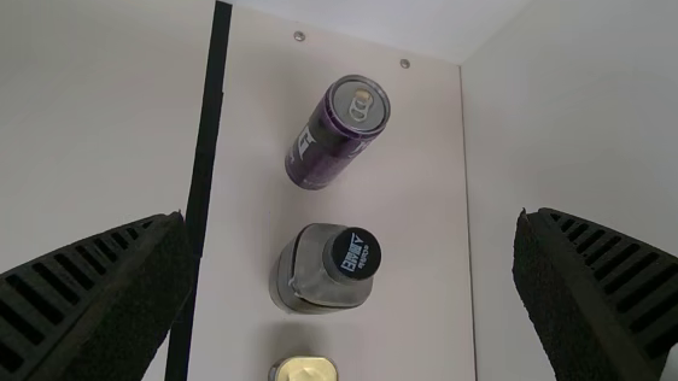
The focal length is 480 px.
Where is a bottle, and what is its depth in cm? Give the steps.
Position in the image: (322, 273)
Endpoints: (321, 312), (329, 224)
Span in the image = √((329 - 321)² + (312 - 224)²) = 88 px
True span ≈ 6.9 cm
Distance = focal length × true span / span in the image = 480 × 6.9 / 88 = 37.6 cm
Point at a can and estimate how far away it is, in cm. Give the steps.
Position in the image: (352, 112)
Endpoints: (314, 111), (357, 155)
Span in the image = √((357 - 314)² + (155 - 111)²) = 62 px
True span ≈ 5.3 cm
Distance = focal length × true span / span in the image = 480 × 5.3 / 62 = 41.0 cm
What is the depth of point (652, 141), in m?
0.371
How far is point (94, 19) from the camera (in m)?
0.472
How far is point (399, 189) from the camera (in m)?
0.561
